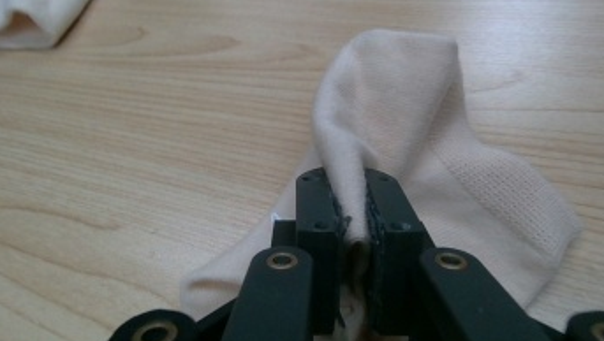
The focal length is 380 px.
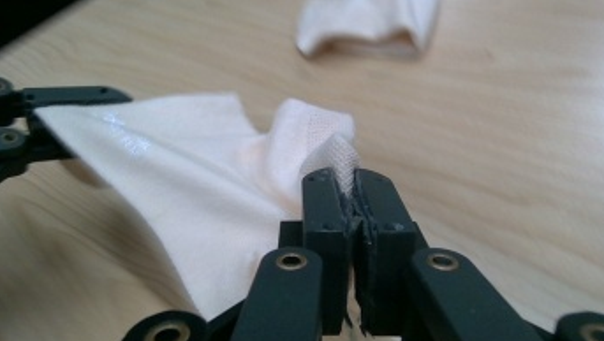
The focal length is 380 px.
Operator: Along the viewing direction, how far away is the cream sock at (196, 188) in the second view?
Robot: 11.1 cm
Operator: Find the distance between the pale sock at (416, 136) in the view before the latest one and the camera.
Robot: 10.2 cm
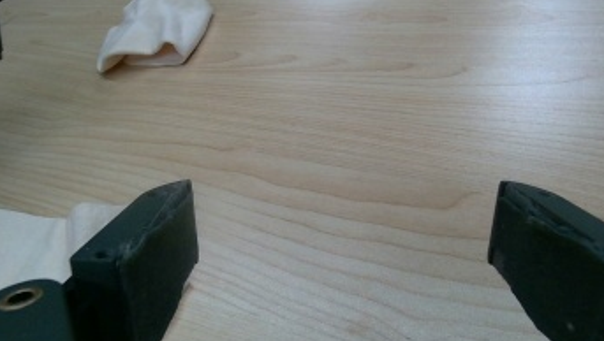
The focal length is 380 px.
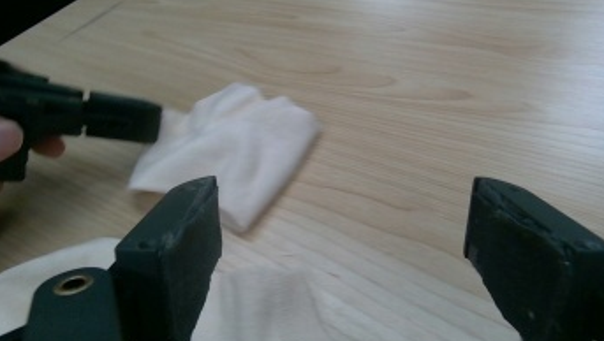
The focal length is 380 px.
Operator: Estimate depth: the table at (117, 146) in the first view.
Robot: 14.9 cm
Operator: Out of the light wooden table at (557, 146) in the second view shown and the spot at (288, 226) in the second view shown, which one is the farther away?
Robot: the light wooden table at (557, 146) in the second view shown
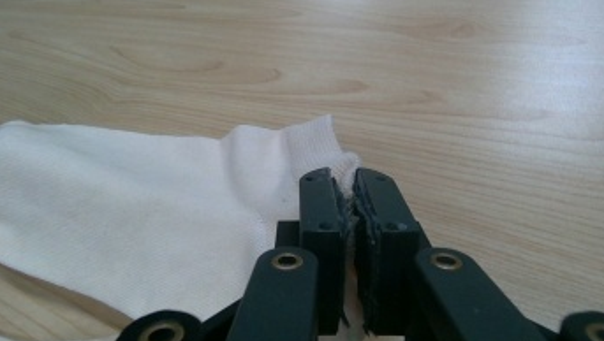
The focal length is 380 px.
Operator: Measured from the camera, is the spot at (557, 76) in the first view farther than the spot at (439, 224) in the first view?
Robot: yep
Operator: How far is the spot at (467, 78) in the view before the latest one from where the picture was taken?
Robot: 24.5 cm
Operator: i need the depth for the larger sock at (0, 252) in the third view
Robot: 21.3 cm
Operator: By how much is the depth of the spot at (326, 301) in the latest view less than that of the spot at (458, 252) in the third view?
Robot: 8.4 cm
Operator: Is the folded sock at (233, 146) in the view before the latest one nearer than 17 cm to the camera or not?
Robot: nope
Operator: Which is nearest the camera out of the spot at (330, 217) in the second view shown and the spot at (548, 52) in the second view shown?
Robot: the spot at (330, 217) in the second view shown
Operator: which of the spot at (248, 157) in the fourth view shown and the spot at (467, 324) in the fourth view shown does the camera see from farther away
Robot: the spot at (248, 157) in the fourth view shown
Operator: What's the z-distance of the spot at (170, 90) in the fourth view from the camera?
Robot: 30.1 cm
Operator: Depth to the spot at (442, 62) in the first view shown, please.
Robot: 10.6 cm
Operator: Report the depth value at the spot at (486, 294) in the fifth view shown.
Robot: 6.0 cm
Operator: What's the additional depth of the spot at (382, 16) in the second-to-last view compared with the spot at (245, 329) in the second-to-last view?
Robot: 15.5 cm
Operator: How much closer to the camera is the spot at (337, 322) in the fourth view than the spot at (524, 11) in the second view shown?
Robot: 8.8 cm
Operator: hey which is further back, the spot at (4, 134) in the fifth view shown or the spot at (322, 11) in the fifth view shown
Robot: the spot at (322, 11) in the fifth view shown
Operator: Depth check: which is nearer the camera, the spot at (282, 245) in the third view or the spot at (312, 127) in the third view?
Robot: the spot at (282, 245) in the third view
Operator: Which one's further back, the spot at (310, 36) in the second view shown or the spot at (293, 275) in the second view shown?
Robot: the spot at (310, 36) in the second view shown
